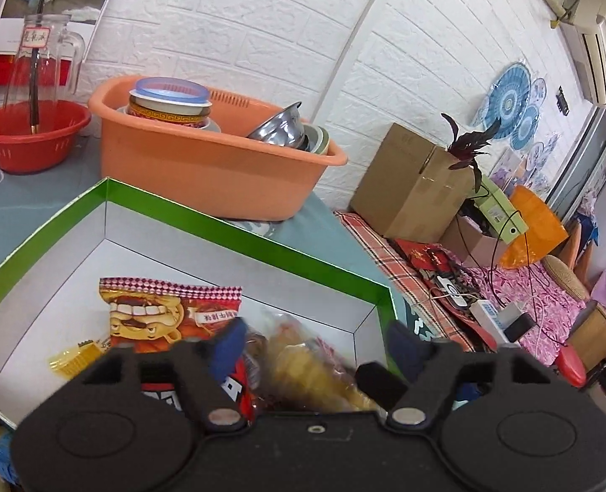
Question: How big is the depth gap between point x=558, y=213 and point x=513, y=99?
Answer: roughly 0.995 metres

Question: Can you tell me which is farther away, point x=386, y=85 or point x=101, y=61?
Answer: point x=386, y=85

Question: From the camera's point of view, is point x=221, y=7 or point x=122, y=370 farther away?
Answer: point x=221, y=7

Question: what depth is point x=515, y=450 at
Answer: roughly 0.040 metres

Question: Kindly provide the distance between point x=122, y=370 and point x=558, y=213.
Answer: roughly 2.655 metres

